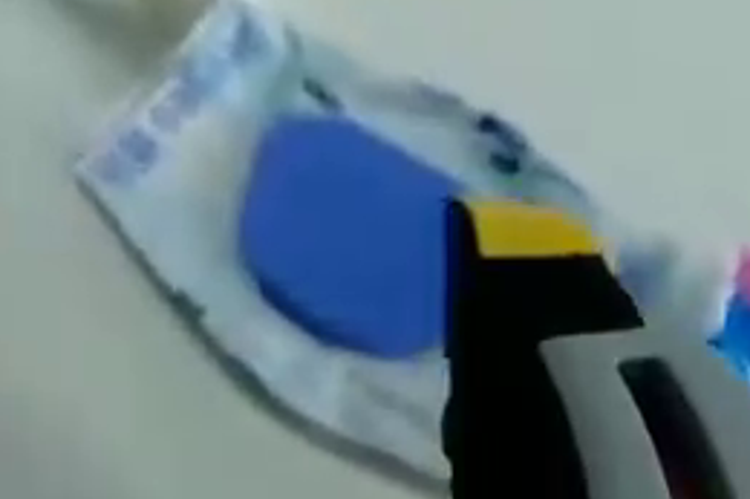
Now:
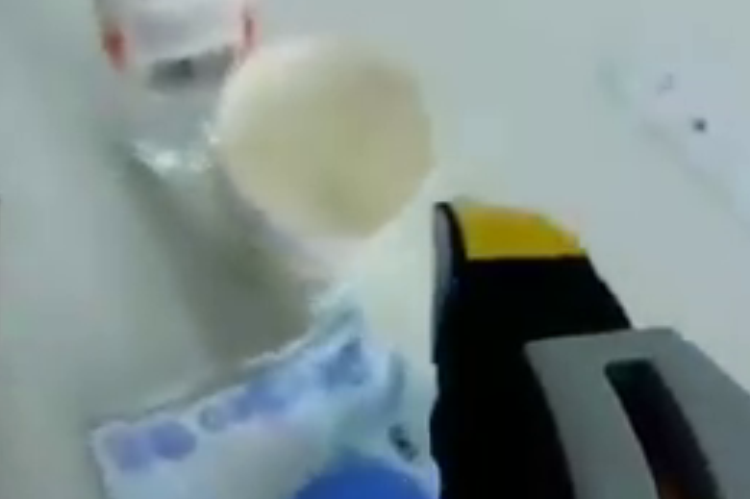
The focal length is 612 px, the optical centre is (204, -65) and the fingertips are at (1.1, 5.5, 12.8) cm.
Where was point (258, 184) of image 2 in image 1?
out of view
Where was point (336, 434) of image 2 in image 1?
[265, 104]
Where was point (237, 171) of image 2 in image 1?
out of view
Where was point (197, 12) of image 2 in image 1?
out of view
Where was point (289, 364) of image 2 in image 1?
[203, 48]
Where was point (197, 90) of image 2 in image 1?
out of view
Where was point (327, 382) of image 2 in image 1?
[237, 57]
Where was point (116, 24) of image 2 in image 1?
out of view
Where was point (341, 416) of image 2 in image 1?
[264, 87]
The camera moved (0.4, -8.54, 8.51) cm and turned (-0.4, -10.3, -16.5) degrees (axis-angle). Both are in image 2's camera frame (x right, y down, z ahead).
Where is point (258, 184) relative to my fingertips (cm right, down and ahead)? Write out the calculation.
In image 1: out of view, so can't triangulate
Estimated depth ≈ 15.8 cm
Right of the camera ≈ 1.5 cm
Down from the camera ≈ 6.8 cm
From the fingertips = (right, down, depth) - fingertips = (1.5, 6.8, 15.8) - (1.1, 5.5, 12.8) = (0.4, 1.3, 3.0) cm
Is that point where the fingertips would close? no
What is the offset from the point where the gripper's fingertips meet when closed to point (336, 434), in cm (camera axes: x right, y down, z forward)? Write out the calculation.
In image 1: (265, 104)
Lens distortion: too large to triangulate
Estimated depth ≈ 14.4 cm
Right of the camera ≈ 4.2 cm
Down from the camera ≈ 16.0 cm
From the fingertips = (right, down, depth) - fingertips = (4.2, 16.0, 14.4) - (1.1, 5.5, 12.8) = (3.1, 10.5, 1.6) cm
Is that point where the fingertips would close? no
